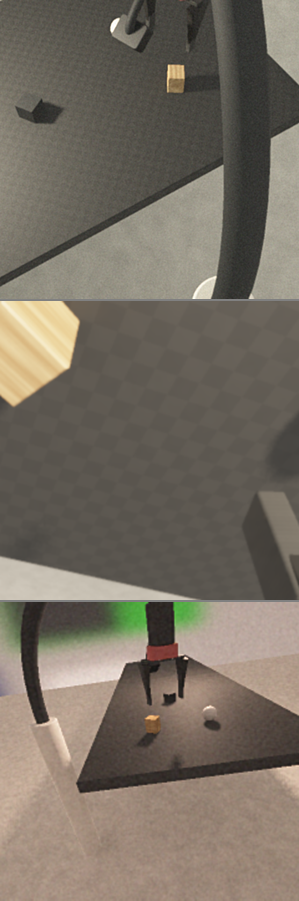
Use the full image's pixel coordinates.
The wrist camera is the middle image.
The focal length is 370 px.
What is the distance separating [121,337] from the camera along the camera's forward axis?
15.7cm

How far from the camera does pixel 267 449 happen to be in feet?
0.689

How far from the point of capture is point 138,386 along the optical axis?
0.175 meters

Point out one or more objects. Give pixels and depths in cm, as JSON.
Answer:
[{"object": "block", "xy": [18, 337], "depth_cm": 11.1}]

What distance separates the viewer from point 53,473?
21.4 cm

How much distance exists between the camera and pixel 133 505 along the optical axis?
238mm

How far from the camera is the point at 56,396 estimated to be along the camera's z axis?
176 mm
